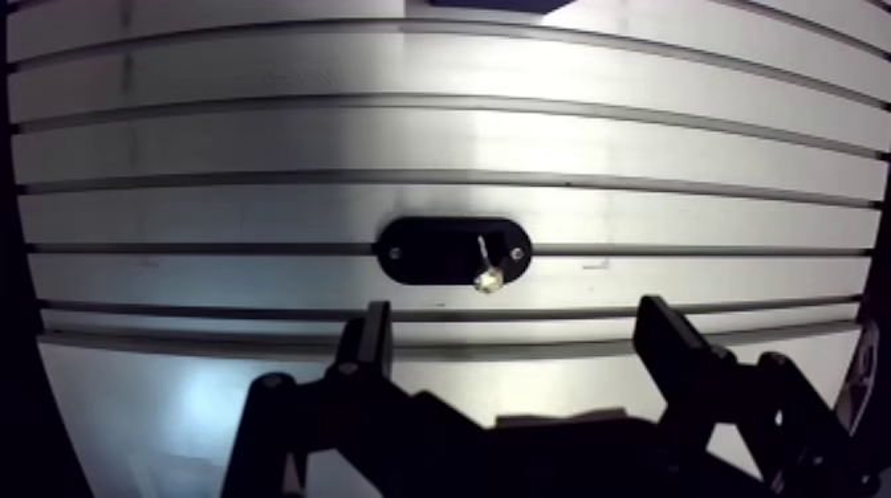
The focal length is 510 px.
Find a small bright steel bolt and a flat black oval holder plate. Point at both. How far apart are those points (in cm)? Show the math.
Small bright steel bolt: at (489, 272), depth ≈ 30.2 cm
Flat black oval holder plate: at (426, 249), depth ≈ 33.7 cm
Gap in the image plane ≈ 4.0 cm
Depth gap = 33.7 − 30.2 = 3.5 cm
Total distance = √(gap in the image plane² + depth gap²) = √(4.0² + 3.5²) = 5.3 cm
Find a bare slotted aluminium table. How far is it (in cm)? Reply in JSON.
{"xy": [265, 119], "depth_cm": 31.5}
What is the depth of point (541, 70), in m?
0.314
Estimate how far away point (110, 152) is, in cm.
31.3
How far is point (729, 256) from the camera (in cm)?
36.4
